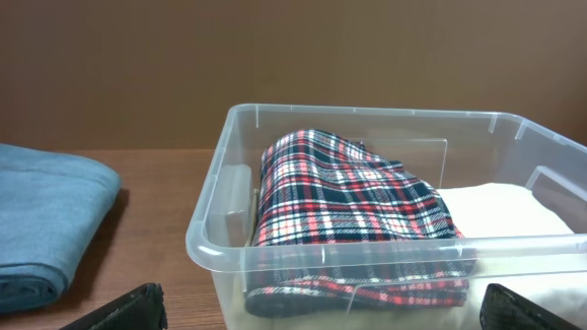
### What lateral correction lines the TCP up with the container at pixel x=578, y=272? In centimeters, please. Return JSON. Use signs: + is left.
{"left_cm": -17.9}

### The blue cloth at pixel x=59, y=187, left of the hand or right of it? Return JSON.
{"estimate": "left"}

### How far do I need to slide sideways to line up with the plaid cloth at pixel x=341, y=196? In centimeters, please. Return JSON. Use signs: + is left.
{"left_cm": -1.3}

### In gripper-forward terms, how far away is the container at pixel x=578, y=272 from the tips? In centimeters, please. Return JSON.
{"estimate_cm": 10.9}

